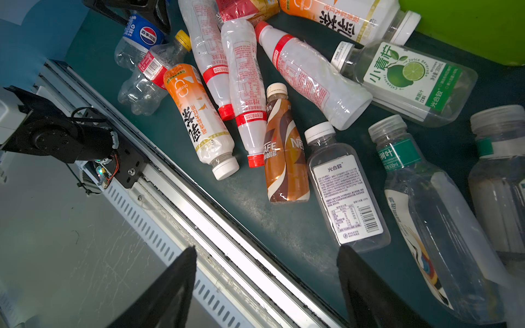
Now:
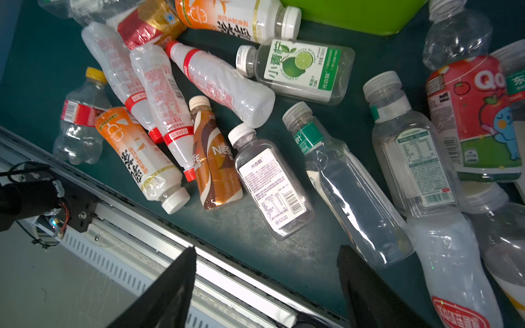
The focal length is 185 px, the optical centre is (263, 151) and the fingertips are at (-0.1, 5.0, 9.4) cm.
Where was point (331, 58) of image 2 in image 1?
[448, 76]
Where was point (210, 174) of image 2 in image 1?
[286, 166]
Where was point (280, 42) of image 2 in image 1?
[390, 46]
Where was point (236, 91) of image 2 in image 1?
[333, 88]
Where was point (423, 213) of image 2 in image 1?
out of view
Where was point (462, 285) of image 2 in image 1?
out of view
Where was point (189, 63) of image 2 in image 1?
[283, 48]
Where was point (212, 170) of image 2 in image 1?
[288, 162]
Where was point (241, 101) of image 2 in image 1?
[337, 100]
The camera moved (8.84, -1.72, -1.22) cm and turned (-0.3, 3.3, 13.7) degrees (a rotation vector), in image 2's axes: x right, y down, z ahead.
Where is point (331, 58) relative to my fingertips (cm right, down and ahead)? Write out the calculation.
In image 1: (448, 76)
Lens distortion: small
Corrected for the turn = (448, 76) rotated by (0.3, -3.3, -13.7) degrees = (407, 40)
Parallax in x = 407 - 331 = 76 px
Pixels from centre = 407 - 263 = 144 px
Depth = (focal length * move right - pixels from centre * move ahead) / parallax = (185 * 8.84 - 144 * (-1.22)) / 76 = (1635.4 - (-175.68)) / 76 = 1811.08 / 76 = 23.8 cm
Right of the camera: about 8.7 cm
Down from the camera: about -11.2 cm
From the fingertips = (right, down, depth) - fingertips = (8.7, -11.2, 23.8) - (-0.1, 5.0, 9.4) = (8.8, -16.2, 14.4) cm
Between the fingers? no
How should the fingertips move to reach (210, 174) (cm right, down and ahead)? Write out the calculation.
In image 1: (286, 166)
Lens distortion: small
Corrected for the turn = (286, 166) rotated by (0.3, -3.3, -13.7) degrees = (278, 160)
Parallax in x = 278 - 210 = 68 px
Pixels from centre = 278 - 263 = 15 px
Depth = (focal length * move right - pixels from centre * move ahead) / parallax = (185 * 8.84 - 15 * (-1.22)) / 68 = (1635.4 - (-18.3)) / 68 = 1653.7 / 68 = 24.3 cm
Right of the camera = (x - centre x) * depth / focal length = (210 - 263) * 24.3 / 185 = -7.0 cm
Down from the camera = (y - centre y) * depth / focal length = (174 - 151) * 24.3 / 185 = 3.0 cm
From the fingertips = (right, down, depth) - fingertips = (-7.0, 3.0, 24.3) - (-0.1, 5.0, 9.4) = (-6.9, -2.0, 14.9) cm
Between the fingers? no
